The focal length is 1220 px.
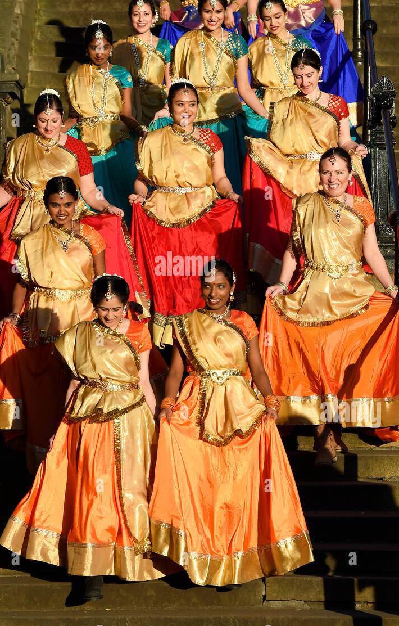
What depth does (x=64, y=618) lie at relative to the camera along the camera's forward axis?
623 cm

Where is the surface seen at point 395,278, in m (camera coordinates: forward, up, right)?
(7.74, 0.22, 1.24)

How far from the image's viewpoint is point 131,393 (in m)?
6.53

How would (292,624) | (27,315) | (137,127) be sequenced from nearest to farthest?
1. (292,624)
2. (27,315)
3. (137,127)

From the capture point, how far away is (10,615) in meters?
6.34

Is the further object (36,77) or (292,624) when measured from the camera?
(36,77)

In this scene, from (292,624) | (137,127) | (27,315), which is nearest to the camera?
(292,624)

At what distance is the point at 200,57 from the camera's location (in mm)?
9454

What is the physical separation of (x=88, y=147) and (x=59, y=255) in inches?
90.2

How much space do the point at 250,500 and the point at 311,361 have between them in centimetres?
122

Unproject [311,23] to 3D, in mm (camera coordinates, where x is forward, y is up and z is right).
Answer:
(10621, 2524, 973)

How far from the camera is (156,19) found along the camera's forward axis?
10301 millimetres

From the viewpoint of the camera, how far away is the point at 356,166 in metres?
8.54

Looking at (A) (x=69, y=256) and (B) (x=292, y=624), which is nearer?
(B) (x=292, y=624)

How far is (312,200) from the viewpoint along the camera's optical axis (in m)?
7.68

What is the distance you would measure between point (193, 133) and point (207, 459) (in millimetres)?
2890

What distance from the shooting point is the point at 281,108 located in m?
8.71

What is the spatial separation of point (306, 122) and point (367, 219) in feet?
4.24

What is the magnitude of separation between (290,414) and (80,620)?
1786 millimetres

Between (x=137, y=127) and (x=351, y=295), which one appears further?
(x=137, y=127)

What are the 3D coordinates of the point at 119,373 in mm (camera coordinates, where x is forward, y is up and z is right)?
(6513, -321, -427)

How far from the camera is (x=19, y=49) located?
10540 mm

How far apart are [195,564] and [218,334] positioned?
48.7 inches
